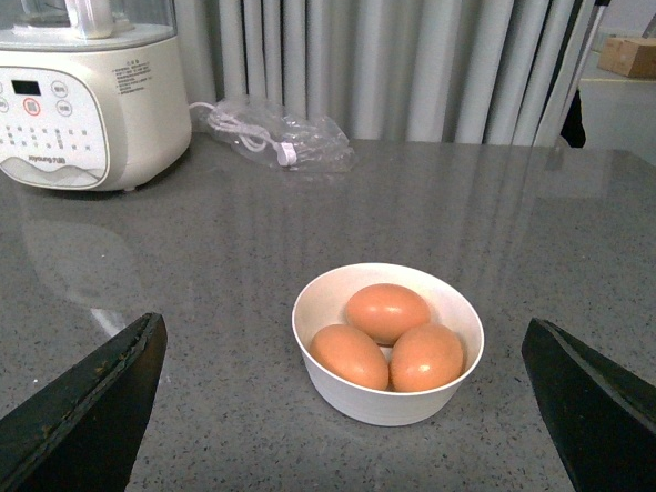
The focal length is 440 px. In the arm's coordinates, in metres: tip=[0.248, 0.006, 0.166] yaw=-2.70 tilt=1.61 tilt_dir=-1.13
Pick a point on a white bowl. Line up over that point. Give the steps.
White bowl: at (373, 404)
Going straight down, the gripper lands: below the picture
Offset right in the picture ≈ 0.027 m
Offset up in the picture ≈ 0.094 m
Picture right, in the arm's axes = (cos(yaw), sin(yaw)) = (cos(-2.70), sin(-2.70)) = (-0.904, -0.427)
Picture up, in the arm's axes = (-sin(yaw), cos(yaw)) = (0.427, -0.904)
Move = offset right × picture right + offset up × picture up = 0.027 × (-0.904, -0.427) + 0.094 × (0.427, -0.904) = (0.016, -0.097) m
New position = tip + move = (0.248, 0.006) + (0.016, -0.097) = (0.264, -0.091) m
Distance to move = √(0.016² + (-0.097)²) = 0.098 m
Already lined up (within 0.02 m)? 0.098 ≥ 0.02, so no
